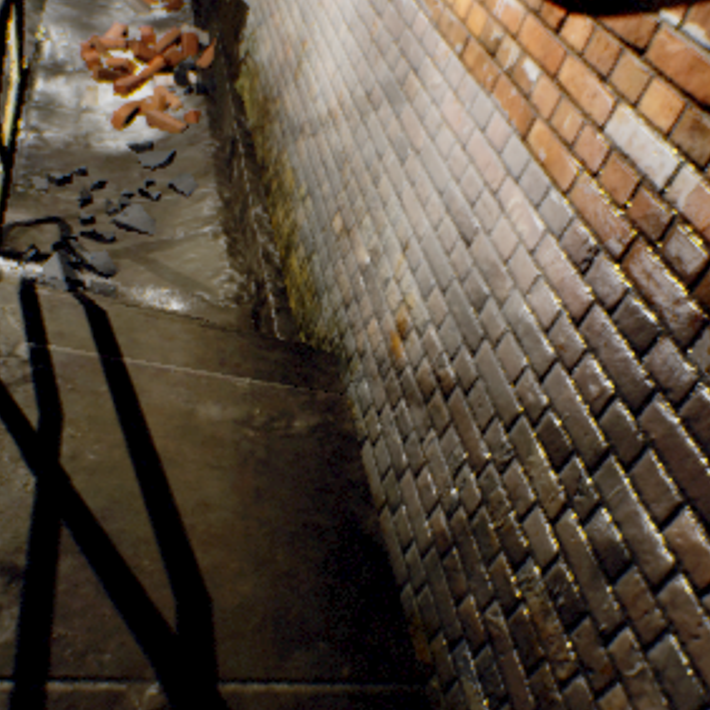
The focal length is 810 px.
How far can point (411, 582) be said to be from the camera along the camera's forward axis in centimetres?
250

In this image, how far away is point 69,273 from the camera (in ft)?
14.5

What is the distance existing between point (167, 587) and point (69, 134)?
4424 millimetres

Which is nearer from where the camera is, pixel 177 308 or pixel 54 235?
pixel 177 308

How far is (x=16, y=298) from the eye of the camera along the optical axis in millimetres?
2949

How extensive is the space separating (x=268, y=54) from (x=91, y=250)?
1874mm

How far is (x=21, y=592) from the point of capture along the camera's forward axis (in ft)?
6.84

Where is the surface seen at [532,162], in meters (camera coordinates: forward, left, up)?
(2.25, -0.50, 0.53)

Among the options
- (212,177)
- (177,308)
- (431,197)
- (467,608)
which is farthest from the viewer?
(212,177)

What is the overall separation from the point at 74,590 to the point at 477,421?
119 cm

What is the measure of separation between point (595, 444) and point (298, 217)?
2.73 m

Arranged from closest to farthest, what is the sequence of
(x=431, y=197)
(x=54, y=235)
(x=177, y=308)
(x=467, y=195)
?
1. (x=467, y=195)
2. (x=431, y=197)
3. (x=177, y=308)
4. (x=54, y=235)

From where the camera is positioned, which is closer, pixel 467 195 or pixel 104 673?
pixel 104 673

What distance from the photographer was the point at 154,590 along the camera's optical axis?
2.24 meters

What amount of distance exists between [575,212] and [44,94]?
5.26 metres

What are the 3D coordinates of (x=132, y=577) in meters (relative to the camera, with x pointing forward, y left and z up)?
(2.24, 0.62, -0.62)

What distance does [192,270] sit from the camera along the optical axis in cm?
465

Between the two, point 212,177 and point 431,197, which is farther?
point 212,177

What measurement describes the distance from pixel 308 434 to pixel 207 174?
2.99 meters

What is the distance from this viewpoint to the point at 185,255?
4.78 meters

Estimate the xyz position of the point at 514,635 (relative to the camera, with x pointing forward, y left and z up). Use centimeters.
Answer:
(198, -40, -70)

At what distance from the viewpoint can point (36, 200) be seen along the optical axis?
5.02 m

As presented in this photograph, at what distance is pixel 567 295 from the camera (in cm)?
201
